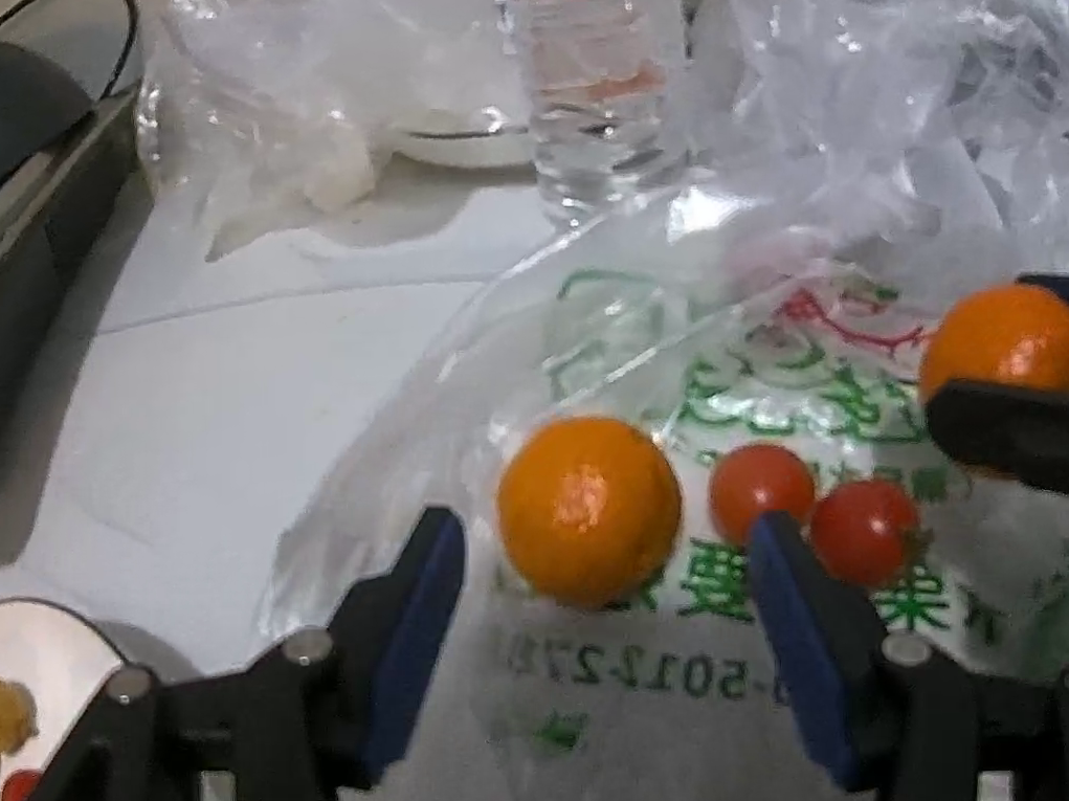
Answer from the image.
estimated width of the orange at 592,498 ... 0.042 metres
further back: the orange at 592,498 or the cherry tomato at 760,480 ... the cherry tomato
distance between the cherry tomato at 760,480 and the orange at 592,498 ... 0.046 metres
